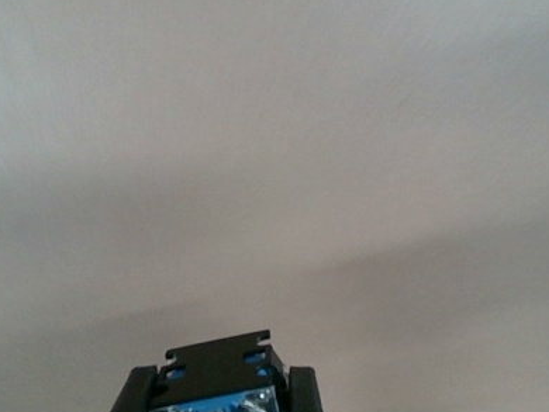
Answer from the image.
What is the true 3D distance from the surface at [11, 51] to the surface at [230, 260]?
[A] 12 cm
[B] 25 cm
[A] 12 cm
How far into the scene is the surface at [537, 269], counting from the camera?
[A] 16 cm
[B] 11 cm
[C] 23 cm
[C] 23 cm
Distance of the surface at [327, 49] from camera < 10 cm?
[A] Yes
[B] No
[B] No
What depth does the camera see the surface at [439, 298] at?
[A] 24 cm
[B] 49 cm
[A] 24 cm
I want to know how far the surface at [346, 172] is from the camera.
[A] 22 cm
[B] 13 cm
[A] 22 cm
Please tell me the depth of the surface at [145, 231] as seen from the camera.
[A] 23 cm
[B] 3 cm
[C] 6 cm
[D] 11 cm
[A] 23 cm
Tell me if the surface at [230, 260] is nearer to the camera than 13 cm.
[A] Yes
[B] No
[B] No
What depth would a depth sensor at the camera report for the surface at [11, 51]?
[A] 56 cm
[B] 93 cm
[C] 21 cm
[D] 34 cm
[C] 21 cm
